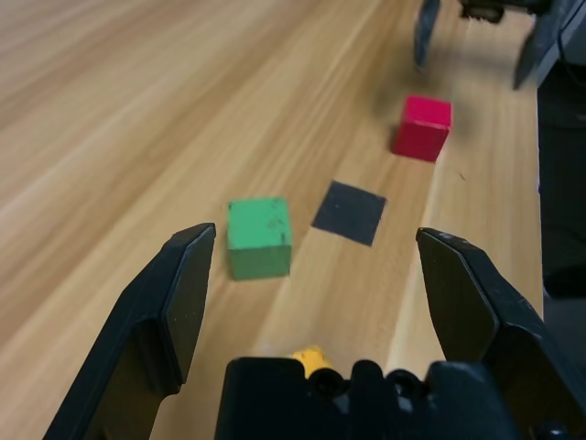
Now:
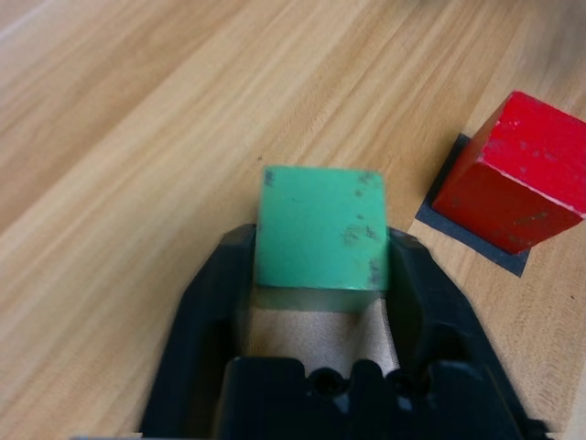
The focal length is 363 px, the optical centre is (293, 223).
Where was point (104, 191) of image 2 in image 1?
[135, 234]
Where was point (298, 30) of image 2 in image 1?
[236, 138]
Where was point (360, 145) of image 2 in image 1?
[277, 193]
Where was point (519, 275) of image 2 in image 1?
[370, 245]
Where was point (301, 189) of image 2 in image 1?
[241, 207]
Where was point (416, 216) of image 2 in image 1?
[310, 224]
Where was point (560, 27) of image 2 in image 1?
[385, 120]
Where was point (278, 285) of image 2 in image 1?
[234, 246]
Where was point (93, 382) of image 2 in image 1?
hidden
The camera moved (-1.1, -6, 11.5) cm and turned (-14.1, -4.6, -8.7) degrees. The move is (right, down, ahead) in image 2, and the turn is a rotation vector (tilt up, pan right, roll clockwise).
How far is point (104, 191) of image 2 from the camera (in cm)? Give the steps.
Same point in image 1: (135, 234)
Lens distortion: small
Corrected for the turn = (135, 234) rotated by (14.1, 4.6, 8.7) degrees = (171, 123)
Shift in y = 123 − 191 = -68 px
Pixels from centre = 123 − 223 = -100 px
Depth = (focal length × move down − pixels from centre × move ahead) ÷ shift = (363 × (-6) − (-100) × 11.5) ÷ (-68) = (-2178 − (-1150)) ÷ (-68) = -1028 ÷ (-68) = 15.1 cm
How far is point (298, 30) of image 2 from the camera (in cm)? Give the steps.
Same point in image 1: (236, 138)
Lens distortion: small
Corrected for the turn = (236, 138) rotated by (14.1, 4.6, 8.7) degrees = (283, 31)
Shift in x = 283 − 298 = -15 px
Pixels from centre = 283 − 293 = -10 px
Depth = (focal length × move right − pixels from centre × move ahead) ÷ shift = (363 × (-1.1) − (-10) × 11.5) ÷ (-15) = (-399.3 − (-115)) ÷ (-15) = -284.3 ÷ (-15) = 19.0 cm
